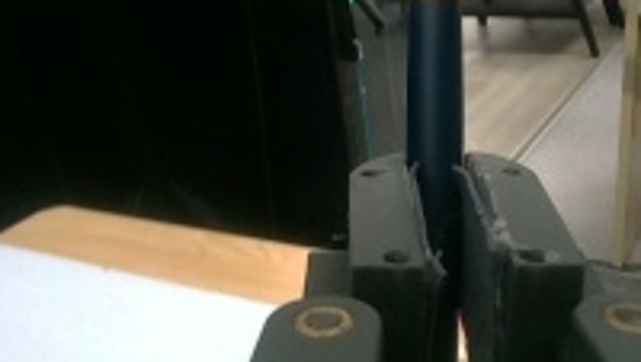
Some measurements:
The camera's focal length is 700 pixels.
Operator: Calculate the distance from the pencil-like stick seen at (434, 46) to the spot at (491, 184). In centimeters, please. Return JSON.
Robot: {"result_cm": 2.1}
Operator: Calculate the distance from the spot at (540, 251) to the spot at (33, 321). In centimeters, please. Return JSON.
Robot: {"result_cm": 48.9}
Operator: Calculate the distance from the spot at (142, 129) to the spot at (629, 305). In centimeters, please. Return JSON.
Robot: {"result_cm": 151.7}
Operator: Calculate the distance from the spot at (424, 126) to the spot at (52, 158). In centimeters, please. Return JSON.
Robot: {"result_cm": 146.6}
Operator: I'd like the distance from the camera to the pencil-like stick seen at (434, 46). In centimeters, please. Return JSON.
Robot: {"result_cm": 10.0}
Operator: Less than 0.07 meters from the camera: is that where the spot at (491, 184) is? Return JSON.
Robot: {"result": false}
